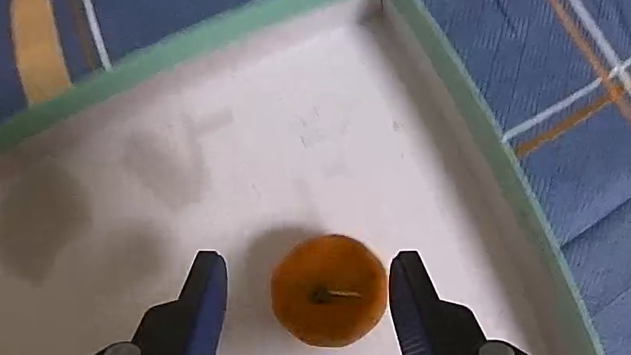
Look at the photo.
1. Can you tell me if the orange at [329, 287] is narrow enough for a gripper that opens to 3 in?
Yes
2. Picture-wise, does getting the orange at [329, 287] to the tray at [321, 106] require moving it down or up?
up
